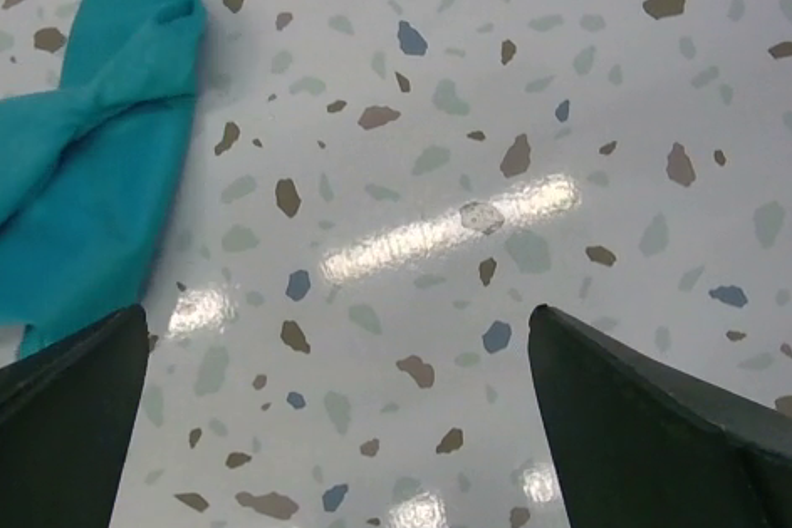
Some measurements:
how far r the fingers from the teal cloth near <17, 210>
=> 264 mm from the fingertips.
